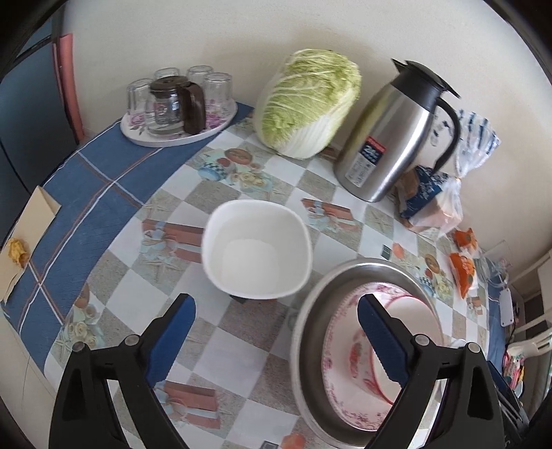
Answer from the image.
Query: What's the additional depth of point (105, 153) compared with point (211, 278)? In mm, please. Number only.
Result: 118
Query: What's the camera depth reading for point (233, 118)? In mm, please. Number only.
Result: 420
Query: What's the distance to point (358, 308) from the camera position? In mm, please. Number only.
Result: 110
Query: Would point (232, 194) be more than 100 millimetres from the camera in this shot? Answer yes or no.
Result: Yes.
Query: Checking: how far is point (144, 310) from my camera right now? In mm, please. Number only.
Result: 201
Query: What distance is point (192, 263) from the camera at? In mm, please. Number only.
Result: 246
